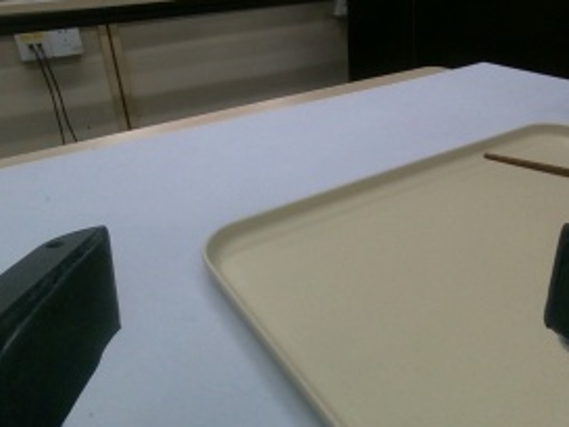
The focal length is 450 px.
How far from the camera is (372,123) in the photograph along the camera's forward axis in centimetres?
49.2

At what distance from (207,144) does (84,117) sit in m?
1.193

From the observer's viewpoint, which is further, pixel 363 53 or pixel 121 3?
pixel 363 53

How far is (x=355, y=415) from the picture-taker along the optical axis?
7.45 inches

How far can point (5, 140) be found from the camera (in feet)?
4.554

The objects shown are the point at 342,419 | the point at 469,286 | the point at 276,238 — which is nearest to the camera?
the point at 342,419

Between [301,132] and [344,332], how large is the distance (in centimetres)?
28.7

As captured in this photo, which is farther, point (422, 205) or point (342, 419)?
point (422, 205)

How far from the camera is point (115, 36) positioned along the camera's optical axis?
142.2cm

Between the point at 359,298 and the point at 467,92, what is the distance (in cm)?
42.8

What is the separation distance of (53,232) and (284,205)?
0.170 m

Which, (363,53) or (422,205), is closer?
(422,205)

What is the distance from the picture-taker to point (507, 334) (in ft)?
0.733

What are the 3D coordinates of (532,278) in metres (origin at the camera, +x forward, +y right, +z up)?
(0.259, 0.142, -0.037)

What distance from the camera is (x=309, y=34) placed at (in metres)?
1.752

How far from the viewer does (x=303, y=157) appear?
42.3 centimetres

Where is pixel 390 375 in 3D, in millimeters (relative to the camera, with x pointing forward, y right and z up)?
(206, 48, -74)

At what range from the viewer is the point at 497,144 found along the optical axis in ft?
1.347

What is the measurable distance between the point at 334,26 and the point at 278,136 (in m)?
1.490

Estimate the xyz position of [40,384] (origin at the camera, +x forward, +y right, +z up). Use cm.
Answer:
(6.5, -3.5, -2.5)

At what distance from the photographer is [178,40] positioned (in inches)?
59.99

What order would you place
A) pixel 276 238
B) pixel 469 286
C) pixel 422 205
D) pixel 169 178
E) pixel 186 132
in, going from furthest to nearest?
pixel 186 132 → pixel 169 178 → pixel 422 205 → pixel 276 238 → pixel 469 286

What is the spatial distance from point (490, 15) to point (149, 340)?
3.940 ft
